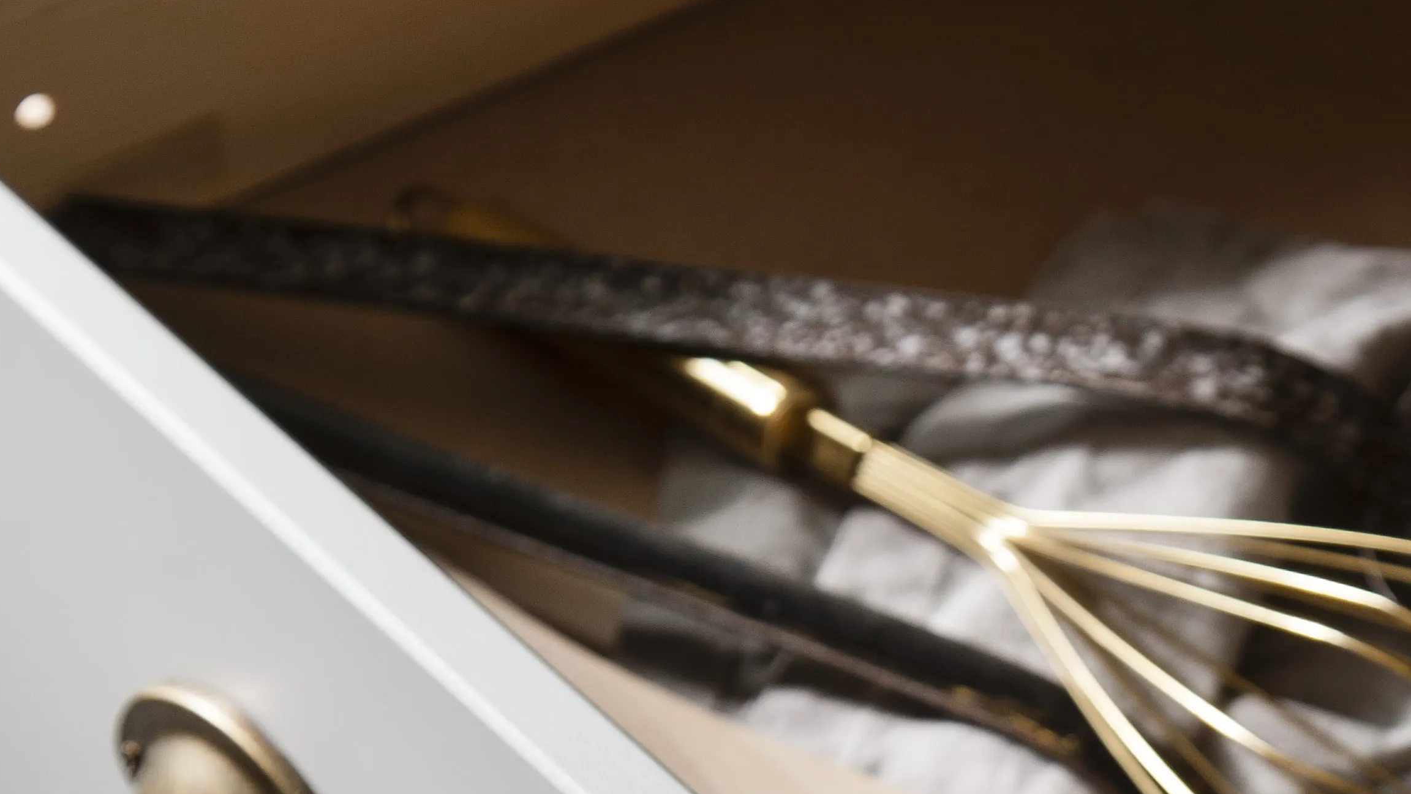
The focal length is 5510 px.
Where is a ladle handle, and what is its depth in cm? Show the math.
Pixel: (748, 312)
Endpoints: (57, 219), (1378, 405)
Size in pixels = sqrt((1378 - 57)**2 + (405 - 219)**2) = 1334 px
Physical size ~ 20.8 cm
Distance from the camera = focal length * physical size / size in pixels = 5510 * 20.8 / 1334 = 85.9 cm
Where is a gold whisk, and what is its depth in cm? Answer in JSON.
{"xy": [1192, 718], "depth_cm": 83.8}
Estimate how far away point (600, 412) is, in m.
0.90
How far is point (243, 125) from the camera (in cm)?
91.2
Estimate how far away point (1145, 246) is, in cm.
91.5
